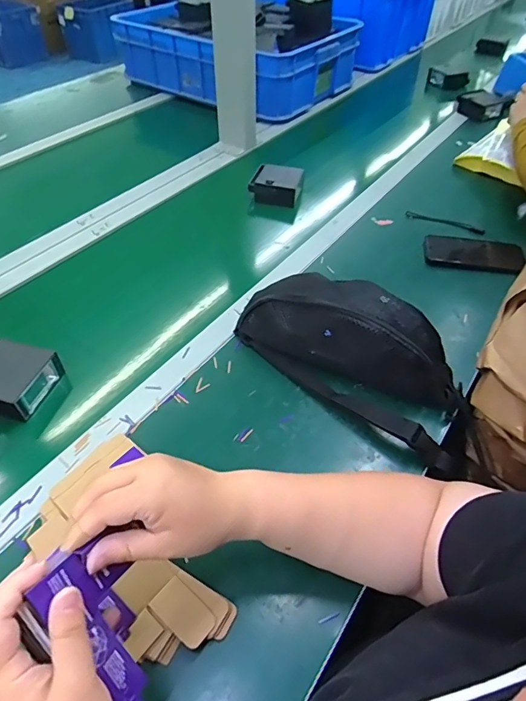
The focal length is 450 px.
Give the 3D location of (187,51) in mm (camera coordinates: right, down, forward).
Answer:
(-191, -762, 1155)

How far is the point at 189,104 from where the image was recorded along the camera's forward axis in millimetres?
1260

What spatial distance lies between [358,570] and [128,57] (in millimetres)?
1433

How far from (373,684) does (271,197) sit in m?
0.77

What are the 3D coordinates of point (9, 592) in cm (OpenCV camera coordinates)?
(-15.4, 14.7, 27.6)

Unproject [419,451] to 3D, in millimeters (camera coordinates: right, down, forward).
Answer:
(171, 110, 496)

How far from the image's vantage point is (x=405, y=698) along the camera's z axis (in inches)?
10.18

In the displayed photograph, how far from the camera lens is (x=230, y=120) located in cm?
100.0

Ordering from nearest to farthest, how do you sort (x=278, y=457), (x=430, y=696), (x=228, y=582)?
(x=430, y=696) → (x=228, y=582) → (x=278, y=457)

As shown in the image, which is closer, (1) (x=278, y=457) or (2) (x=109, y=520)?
(2) (x=109, y=520)

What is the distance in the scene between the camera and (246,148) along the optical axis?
103.3 centimetres

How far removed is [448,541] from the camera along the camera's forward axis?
347 mm

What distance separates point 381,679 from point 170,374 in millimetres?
397

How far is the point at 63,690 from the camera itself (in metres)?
0.26

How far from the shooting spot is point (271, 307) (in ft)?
1.90

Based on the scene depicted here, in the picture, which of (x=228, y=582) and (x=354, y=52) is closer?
(x=228, y=582)

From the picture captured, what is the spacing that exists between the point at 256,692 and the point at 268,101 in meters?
1.16

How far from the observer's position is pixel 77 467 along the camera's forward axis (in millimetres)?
485

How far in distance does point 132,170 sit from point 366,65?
760 millimetres

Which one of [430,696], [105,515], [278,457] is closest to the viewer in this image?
[430,696]

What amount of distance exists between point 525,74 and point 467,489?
1.30m

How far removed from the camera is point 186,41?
1144 millimetres

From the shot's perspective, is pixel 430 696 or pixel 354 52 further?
pixel 354 52
